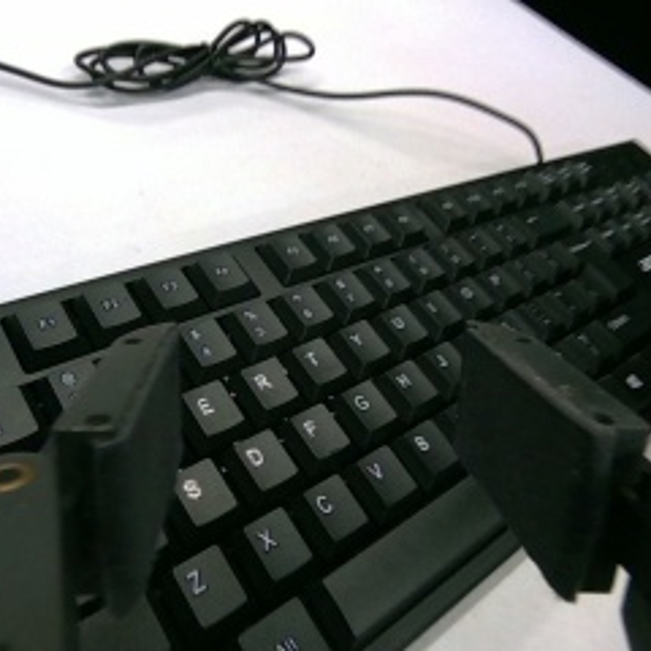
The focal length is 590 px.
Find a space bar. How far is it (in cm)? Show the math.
Location: (386, 576)
Opposite edges: (385, 535), (428, 590)
Span in pixels = √((428 - 385)² + (590 - 535)²) = 70 px
True span ≈ 1.7 cm
Distance = focal length · true span / span in pixels = 590 · 1.7 / 70 = 14.3 cm
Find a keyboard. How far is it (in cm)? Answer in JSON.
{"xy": [334, 535], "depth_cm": 14.5}
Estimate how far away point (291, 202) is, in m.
0.261
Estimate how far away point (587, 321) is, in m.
0.237
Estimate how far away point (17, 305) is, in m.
0.162
